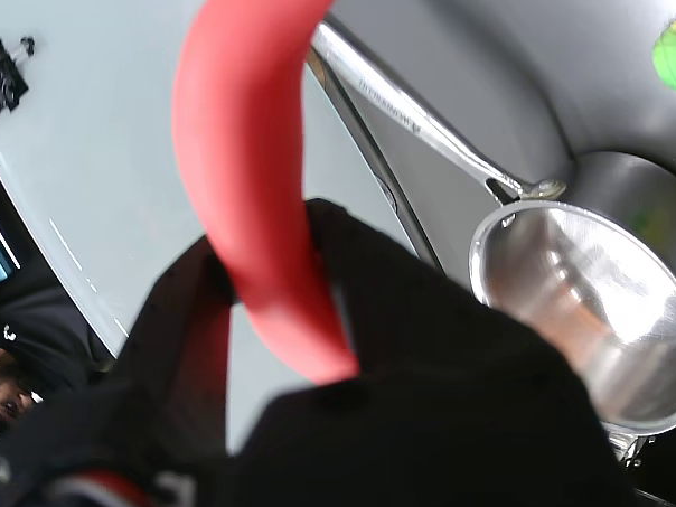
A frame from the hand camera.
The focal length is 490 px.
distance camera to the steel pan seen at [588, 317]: 39.5 cm.
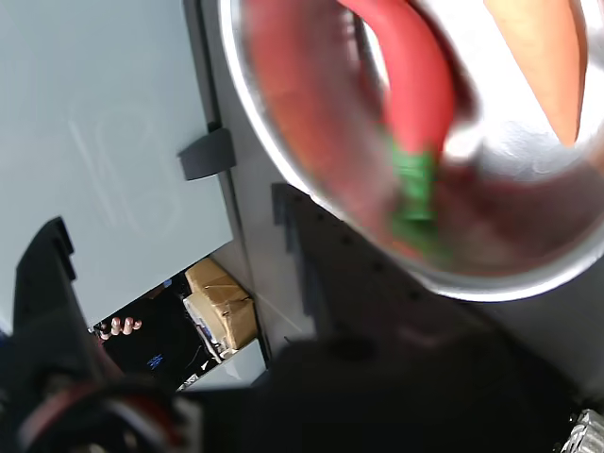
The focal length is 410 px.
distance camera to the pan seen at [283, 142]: 24.2 cm.
